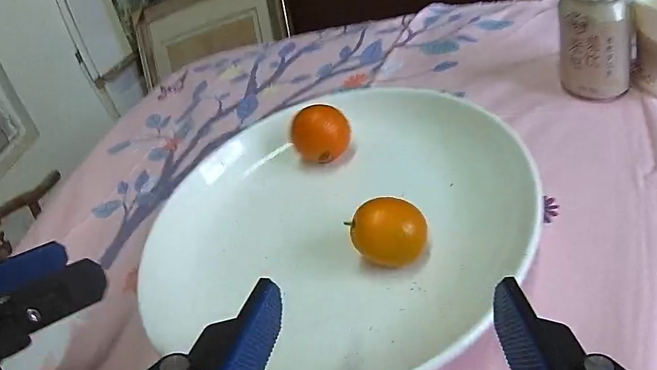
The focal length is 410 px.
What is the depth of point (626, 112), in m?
0.285
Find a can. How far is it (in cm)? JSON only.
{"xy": [593, 6], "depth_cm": 26.2}
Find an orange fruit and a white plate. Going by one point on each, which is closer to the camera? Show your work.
Orange fruit: at (318, 128), depth ~ 29.1 cm
White plate: at (362, 331), depth ~ 20.0 cm
Comparison: 20.0 < 29.1
Answer: white plate
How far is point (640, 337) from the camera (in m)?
0.160
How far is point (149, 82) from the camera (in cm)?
128.5
